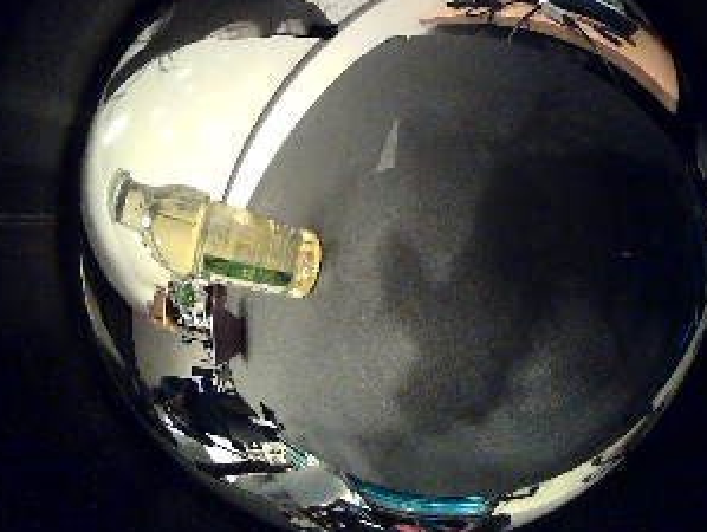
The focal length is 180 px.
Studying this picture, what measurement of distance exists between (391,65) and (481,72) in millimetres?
212

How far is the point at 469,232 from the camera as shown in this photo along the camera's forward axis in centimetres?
8.0

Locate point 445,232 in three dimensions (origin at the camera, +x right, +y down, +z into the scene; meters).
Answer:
(0.051, -0.017, 0.091)

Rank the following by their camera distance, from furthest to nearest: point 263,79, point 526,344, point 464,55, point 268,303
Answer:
1. point 263,79
2. point 268,303
3. point 464,55
4. point 526,344

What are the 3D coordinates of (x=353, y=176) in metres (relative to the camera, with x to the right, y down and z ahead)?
(-0.003, -0.090, 0.169)

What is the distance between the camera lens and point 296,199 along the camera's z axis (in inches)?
11.11

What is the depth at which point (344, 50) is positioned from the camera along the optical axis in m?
0.324

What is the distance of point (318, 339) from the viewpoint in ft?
0.549

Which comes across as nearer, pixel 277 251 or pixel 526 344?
pixel 526 344

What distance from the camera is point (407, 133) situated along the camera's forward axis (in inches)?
4.81

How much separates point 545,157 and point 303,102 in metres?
0.781

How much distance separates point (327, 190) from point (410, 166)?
0.118 m

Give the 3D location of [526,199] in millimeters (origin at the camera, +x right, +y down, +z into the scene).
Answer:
(81, -26, 57)

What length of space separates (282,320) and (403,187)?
21.3cm

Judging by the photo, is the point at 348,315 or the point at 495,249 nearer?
the point at 495,249

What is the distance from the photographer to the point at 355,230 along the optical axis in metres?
0.150

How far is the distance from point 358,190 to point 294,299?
0.142 m

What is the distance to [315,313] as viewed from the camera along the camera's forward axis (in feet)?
0.575

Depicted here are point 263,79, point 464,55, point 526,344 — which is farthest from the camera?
point 263,79

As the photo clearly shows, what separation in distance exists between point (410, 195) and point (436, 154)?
35mm

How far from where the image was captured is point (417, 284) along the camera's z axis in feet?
0.332

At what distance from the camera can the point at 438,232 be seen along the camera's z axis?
9.4 cm

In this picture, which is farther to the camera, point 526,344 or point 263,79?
point 263,79
